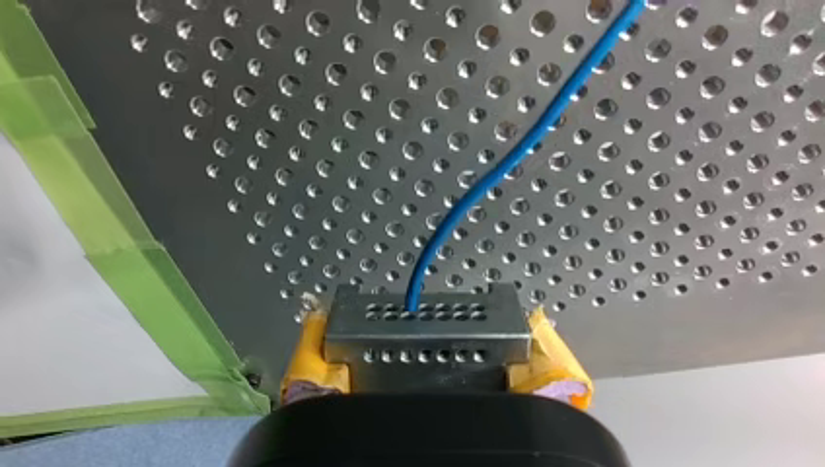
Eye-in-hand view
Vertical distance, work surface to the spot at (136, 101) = 0.0 cm
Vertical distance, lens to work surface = 22.0 cm
